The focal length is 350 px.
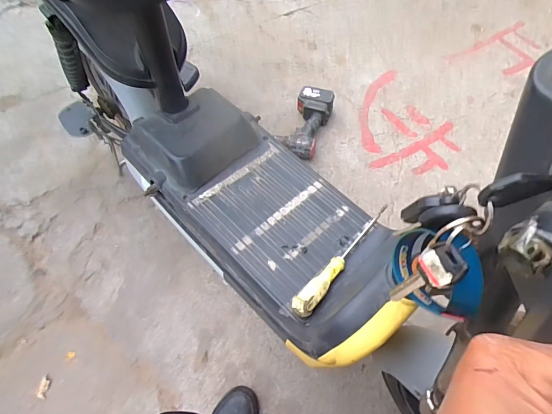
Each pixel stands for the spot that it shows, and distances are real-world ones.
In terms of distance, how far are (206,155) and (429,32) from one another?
1.23 meters

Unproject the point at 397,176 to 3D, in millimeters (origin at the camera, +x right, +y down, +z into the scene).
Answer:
(363, -92, 1056)

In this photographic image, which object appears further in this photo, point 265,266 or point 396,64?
point 396,64

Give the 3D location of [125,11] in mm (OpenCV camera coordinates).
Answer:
(-204, -265, 480)

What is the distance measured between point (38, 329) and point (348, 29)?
144.0 centimetres

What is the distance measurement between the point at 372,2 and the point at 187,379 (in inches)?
61.39

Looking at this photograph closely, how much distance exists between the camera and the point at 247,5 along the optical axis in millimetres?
1493

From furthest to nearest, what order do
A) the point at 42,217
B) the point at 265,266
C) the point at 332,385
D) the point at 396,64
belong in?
the point at 396,64, the point at 42,217, the point at 332,385, the point at 265,266

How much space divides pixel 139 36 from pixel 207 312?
60.2 cm

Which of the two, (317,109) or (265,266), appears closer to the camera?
(265,266)

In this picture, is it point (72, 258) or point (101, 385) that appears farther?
point (72, 258)

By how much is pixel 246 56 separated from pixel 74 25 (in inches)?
33.97

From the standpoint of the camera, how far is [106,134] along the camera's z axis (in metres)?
0.95

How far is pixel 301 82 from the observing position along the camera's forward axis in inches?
49.33

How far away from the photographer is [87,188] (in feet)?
3.55

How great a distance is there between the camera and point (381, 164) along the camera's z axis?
3.547ft

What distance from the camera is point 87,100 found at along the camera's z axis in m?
0.87

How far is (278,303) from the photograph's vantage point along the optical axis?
1.797 feet

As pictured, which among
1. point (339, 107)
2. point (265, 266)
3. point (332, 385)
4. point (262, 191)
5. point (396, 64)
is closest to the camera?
point (265, 266)

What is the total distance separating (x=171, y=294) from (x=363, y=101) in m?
0.87

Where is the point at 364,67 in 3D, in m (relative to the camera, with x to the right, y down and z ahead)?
(0.327, -0.512, 1.302)

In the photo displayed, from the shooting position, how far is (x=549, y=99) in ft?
0.58

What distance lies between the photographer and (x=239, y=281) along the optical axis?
61.0cm
